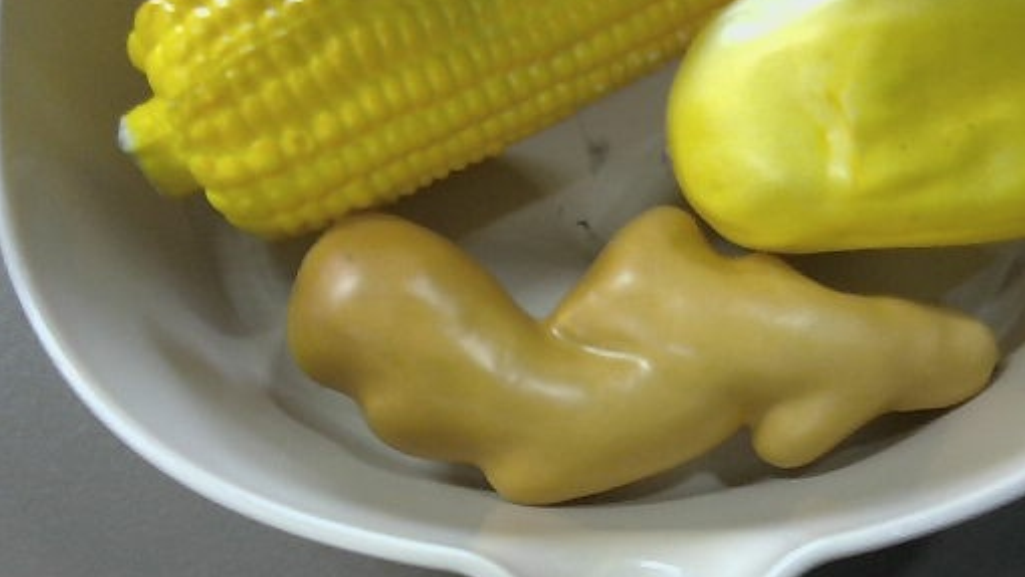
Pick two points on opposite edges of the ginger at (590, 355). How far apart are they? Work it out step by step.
Real span ~ 12.4 cm
Edge pixels: (298, 362), (996, 347)
Span in the image = sqrt((996 - 298)**2 + (362 - 347)**2) = 698 px
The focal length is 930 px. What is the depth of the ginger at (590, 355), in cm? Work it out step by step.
Distance = focal length * real span / span in the image = 930 * 12.4 / 698 = 16.5 cm
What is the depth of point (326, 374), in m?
0.168
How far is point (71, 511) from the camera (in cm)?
19.5
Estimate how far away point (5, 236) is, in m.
0.153
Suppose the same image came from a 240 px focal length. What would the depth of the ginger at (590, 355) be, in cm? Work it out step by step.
Distance = focal length * real span / span in the image = 240 * 12.4 / 698 = 4.3 cm
